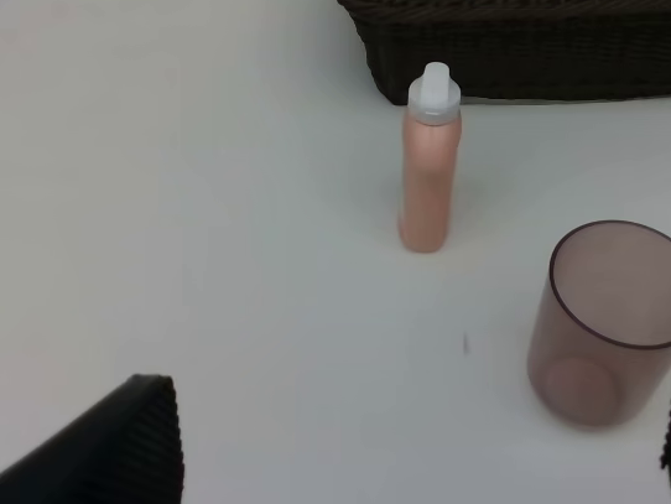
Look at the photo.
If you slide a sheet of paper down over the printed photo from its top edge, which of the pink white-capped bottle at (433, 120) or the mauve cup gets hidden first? The pink white-capped bottle
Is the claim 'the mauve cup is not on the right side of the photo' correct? No
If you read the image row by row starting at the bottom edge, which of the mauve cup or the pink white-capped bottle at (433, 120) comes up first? The mauve cup
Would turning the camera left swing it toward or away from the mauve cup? Away from
